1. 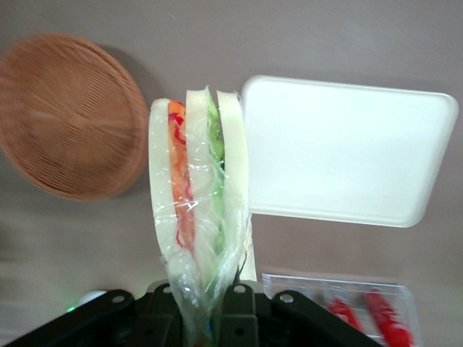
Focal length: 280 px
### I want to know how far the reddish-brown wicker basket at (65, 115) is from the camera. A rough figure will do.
The distance from the camera to the reddish-brown wicker basket at (65, 115) is 532 mm.

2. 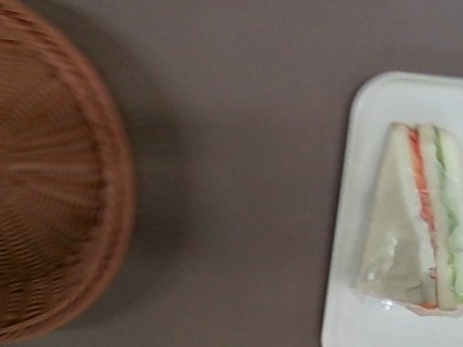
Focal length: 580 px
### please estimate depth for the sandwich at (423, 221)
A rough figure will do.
The camera depth at the sandwich at (423, 221) is 449 mm.

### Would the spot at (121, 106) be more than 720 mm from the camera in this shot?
No.

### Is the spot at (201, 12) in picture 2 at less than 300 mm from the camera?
No.

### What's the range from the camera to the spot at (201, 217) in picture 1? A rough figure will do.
From where the picture was taken, the spot at (201, 217) in picture 1 is about 126 mm away.

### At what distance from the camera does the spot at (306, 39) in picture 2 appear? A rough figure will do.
From the lens, the spot at (306, 39) in picture 2 is about 450 mm away.

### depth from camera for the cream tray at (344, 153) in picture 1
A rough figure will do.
The picture puts the cream tray at (344, 153) in picture 1 at a depth of 535 mm.

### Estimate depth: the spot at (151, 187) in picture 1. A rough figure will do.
By my estimate, the spot at (151, 187) in picture 1 is 129 mm from the camera.

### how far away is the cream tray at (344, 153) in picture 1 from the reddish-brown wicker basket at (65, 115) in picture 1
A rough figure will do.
The reddish-brown wicker basket at (65, 115) in picture 1 and the cream tray at (344, 153) in picture 1 sit about 538 mm from each other.

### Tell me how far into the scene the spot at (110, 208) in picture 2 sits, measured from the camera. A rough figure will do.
Along the camera's viewing axis, the spot at (110, 208) in picture 2 is 445 mm out.

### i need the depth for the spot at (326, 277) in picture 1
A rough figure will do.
The camera depth at the spot at (326, 277) in picture 1 is 632 mm.

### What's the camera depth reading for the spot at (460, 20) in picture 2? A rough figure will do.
Measured from the camera, the spot at (460, 20) in picture 2 is 429 mm away.

